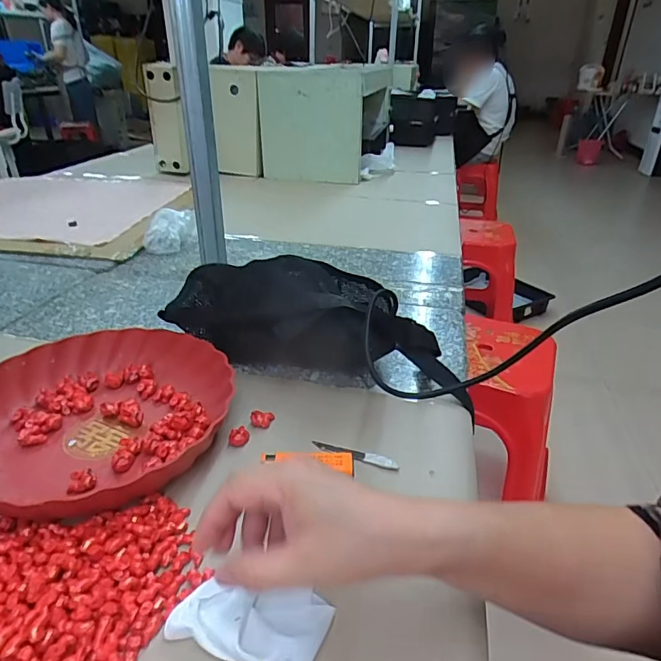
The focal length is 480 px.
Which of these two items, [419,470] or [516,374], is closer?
[419,470]

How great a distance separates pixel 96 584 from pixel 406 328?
0.338m

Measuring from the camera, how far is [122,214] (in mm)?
1249

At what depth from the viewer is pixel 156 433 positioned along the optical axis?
17.71 inches

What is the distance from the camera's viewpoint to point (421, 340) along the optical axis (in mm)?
506

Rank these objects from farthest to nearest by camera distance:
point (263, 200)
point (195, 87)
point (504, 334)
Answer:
point (263, 200) → point (504, 334) → point (195, 87)

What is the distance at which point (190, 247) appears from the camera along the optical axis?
938 mm

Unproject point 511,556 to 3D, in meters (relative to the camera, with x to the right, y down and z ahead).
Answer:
(0.104, 0.130, 0.276)

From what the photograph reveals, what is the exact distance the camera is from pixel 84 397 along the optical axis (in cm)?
49.3

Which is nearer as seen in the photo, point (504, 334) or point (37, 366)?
point (37, 366)

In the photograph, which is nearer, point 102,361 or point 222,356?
point 222,356

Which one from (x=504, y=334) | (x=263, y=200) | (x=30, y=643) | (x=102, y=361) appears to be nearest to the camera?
(x=30, y=643)

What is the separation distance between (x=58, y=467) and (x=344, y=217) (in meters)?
1.113

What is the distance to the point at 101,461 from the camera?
0.428 metres

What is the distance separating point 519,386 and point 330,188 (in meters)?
0.794

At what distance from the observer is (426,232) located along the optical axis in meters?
1.427

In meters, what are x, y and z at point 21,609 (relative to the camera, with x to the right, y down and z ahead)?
(-0.187, 0.169, 0.292)

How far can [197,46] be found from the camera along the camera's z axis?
1.979ft

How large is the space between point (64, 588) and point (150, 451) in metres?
0.141

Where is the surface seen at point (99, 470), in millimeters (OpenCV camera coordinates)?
(-201, 122, 417)

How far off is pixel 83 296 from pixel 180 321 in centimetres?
29.3

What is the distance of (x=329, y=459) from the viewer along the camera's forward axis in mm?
421
